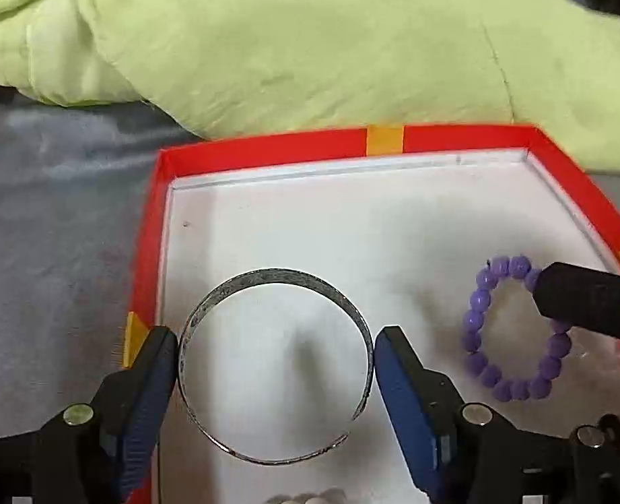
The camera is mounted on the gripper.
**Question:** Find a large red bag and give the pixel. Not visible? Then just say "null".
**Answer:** null

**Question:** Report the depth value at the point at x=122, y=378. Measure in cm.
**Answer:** Around 8.7 cm

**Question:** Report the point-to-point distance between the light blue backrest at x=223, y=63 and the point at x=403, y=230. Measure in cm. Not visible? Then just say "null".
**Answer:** null

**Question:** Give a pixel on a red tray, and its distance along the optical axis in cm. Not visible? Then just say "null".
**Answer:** x=381, y=139, 25.2 cm

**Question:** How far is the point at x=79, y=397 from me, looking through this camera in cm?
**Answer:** Around 15.5 cm

